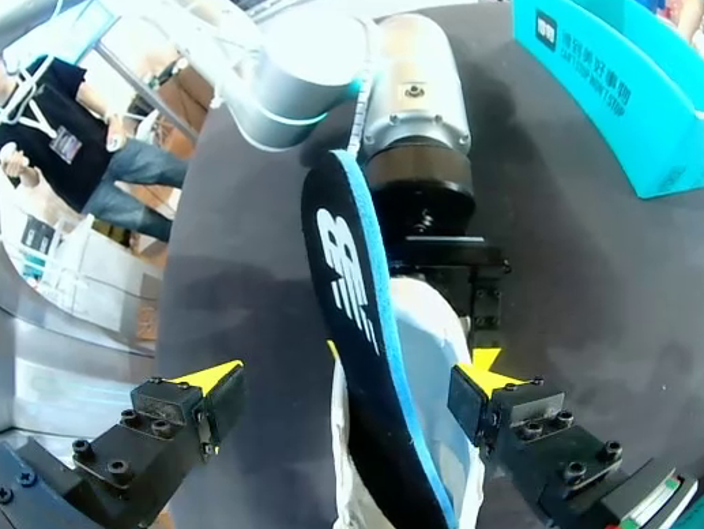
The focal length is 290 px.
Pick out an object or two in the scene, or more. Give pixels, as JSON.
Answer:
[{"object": "insole", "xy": [361, 322]}]

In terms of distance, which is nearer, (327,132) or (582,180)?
(582,180)

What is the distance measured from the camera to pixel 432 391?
0.139 m

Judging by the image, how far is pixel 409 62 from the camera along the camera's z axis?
206 mm

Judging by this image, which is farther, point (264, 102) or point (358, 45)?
point (264, 102)

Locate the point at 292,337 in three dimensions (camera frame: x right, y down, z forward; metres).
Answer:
(-0.058, 0.071, 0.269)

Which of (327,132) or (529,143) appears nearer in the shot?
(529,143)

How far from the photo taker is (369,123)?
222 mm

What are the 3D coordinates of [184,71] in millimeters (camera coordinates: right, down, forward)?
(-977, -1130, 1182)

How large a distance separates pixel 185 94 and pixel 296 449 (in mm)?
1937

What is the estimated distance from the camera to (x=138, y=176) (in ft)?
2.832

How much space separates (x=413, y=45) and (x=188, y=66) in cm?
166.6

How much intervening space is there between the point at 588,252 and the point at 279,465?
35.9cm

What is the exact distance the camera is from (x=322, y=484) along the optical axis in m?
0.206

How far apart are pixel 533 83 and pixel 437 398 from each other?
41.6 cm

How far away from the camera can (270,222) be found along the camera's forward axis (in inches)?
13.06

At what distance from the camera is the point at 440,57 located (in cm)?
21.3

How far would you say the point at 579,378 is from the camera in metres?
0.170
